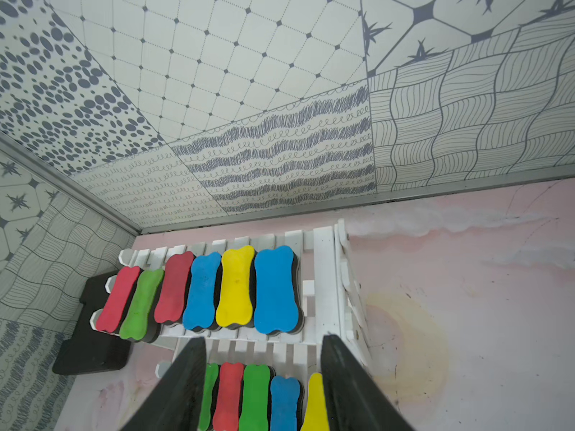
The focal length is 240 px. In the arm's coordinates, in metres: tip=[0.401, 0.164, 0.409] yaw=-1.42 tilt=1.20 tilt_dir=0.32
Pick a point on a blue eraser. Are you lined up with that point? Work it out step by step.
Blue eraser: pixel (205, 274)
Going straight down, the gripper lands at: (362, 408)
Error right in the image: about -0.104 m
Error up in the image: about 0.091 m
Image right, in the arm's axes = (cos(yaw), sin(yaw)) = (cos(-1.42), sin(-1.42)) = (0.150, -0.989)
Image up, in the arm's axes = (-sin(yaw), cos(yaw)) = (0.989, 0.150)
Move = error right * image right + error up * image up = -0.104 * (0.150, -0.989) + 0.091 * (0.989, 0.150) = (0.074, 0.117) m
New position = tip + move = (0.401, 0.164) + (0.074, 0.117) = (0.475, 0.281) m
Length of the move = sqrt(0.074^2 + 0.117^2) = 0.138 m
Lined up (within 0.02 m)? 0.138 >= 0.02, so no
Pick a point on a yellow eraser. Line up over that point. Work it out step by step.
Yellow eraser: pixel (234, 310)
Going straight down, the gripper lands at: (362, 408)
Error right in the image: about -0.067 m
Error up in the image: about 0.052 m
Image right, in the arm's axes = (cos(yaw), sin(yaw)) = (cos(-1.42), sin(-1.42)) = (0.150, -0.989)
Image up, in the arm's axes = (-sin(yaw), cos(yaw)) = (0.989, 0.150)
Move = error right * image right + error up * image up = -0.067 * (0.150, -0.989) + 0.052 * (0.989, 0.150) = (0.041, 0.074) m
New position = tip + move = (0.401, 0.164) + (0.041, 0.074) = (0.442, 0.238) m
Length of the move = sqrt(0.041^2 + 0.074^2) = 0.085 m
Lined up to begin with (within 0.02 m)? 0.085 >= 0.02, so no
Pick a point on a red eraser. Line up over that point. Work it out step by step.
Red eraser: pixel (110, 319)
Going straight down, the gripper lands at: (362, 408)
Error right in the image: about -0.223 m
Error up in the image: about 0.062 m
Image right, in the arm's axes = (cos(yaw), sin(yaw)) = (cos(-1.42), sin(-1.42)) = (0.150, -0.989)
Image up, in the arm's axes = (-sin(yaw), cos(yaw)) = (0.989, 0.150)
Move = error right * image right + error up * image up = -0.223 * (0.150, -0.989) + 0.062 * (0.989, 0.150) = (0.028, 0.230) m
New position = tip + move = (0.401, 0.164) + (0.028, 0.230) = (0.429, 0.394) m
Length of the move = sqrt(0.028^2 + 0.230^2) = 0.232 m
Lined up to begin with (within 0.02 m)? 0.232 >= 0.02, so no
